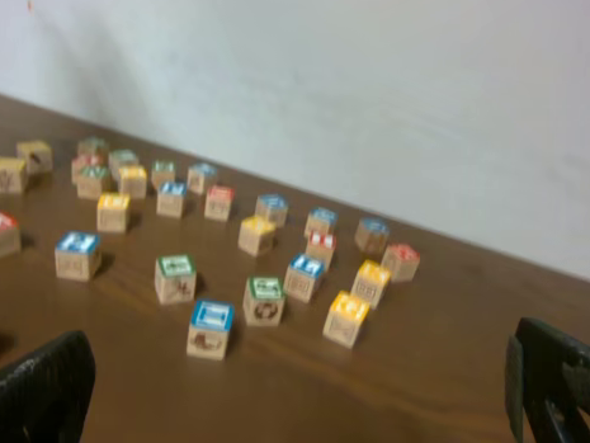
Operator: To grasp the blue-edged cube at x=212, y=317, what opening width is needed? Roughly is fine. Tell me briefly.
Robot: Width-wise, the blue-edged cube at x=212, y=317 comes in at 29 millimetres.
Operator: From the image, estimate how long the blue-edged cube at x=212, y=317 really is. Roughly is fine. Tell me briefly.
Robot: The longest measurement of the blue-edged cube at x=212, y=317 is around 44 millimetres.
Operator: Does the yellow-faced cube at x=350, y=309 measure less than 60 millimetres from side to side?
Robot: yes
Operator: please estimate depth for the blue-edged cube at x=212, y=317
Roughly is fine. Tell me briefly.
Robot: Relative to the camera, the blue-edged cube at x=212, y=317 sits at a depth of 320 millimetres.
